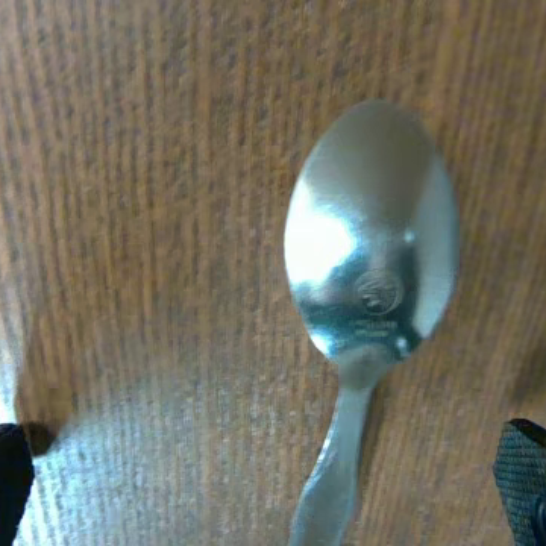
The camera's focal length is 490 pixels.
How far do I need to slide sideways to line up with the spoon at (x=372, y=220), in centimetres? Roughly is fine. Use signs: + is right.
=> 2
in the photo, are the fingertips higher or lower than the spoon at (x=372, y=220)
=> lower
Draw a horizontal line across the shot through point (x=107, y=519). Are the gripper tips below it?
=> no
